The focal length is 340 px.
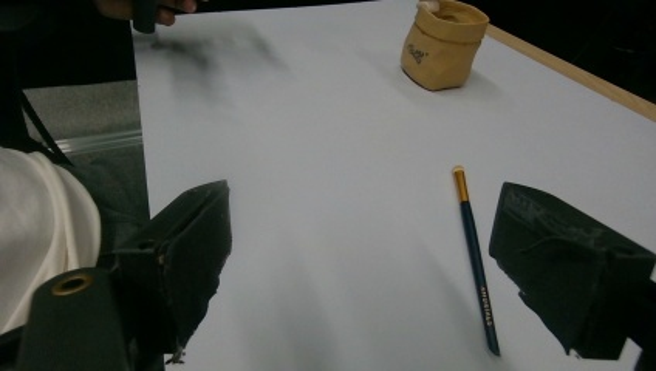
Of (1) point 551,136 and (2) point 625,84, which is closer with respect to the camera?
(1) point 551,136

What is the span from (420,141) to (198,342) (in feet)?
0.792

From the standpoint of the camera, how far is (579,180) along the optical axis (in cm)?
28.7

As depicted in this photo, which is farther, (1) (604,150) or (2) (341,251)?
(1) (604,150)

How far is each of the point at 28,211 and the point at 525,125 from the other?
0.423 metres

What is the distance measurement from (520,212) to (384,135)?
24.1 cm

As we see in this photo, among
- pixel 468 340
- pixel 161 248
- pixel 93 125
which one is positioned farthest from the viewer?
pixel 93 125

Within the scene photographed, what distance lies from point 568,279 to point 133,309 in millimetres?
87

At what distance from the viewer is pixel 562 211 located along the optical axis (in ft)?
0.244

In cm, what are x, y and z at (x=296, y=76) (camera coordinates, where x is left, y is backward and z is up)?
(3.6, -39.1, 12.6)

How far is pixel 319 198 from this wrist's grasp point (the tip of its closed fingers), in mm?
143

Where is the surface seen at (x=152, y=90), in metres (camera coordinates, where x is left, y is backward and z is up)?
(0.184, -0.352, 0.100)

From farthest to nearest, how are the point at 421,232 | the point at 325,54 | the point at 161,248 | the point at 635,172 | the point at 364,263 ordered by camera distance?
the point at 325,54 → the point at 635,172 → the point at 421,232 → the point at 364,263 → the point at 161,248

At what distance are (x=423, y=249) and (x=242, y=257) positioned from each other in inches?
4.71

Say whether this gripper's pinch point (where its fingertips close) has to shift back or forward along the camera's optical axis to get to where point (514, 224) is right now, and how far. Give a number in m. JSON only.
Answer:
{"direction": "back", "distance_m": 0.028}

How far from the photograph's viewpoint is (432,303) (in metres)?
0.199

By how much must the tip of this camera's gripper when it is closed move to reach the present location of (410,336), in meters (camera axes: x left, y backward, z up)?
(-0.037, -0.072, -0.077)

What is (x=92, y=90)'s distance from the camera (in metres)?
1.516

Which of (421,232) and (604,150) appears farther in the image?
(604,150)

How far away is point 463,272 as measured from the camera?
215mm

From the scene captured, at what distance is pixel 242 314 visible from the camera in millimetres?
188

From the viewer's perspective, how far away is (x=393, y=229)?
0.780 ft

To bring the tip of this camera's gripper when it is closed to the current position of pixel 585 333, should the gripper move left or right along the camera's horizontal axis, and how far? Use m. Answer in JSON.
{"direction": "right", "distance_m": 0.042}

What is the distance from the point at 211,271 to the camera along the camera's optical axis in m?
0.081

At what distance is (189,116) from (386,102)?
0.200m

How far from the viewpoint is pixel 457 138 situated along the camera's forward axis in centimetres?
32.0

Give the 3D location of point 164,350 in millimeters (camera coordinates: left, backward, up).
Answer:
(33, -67, -33)
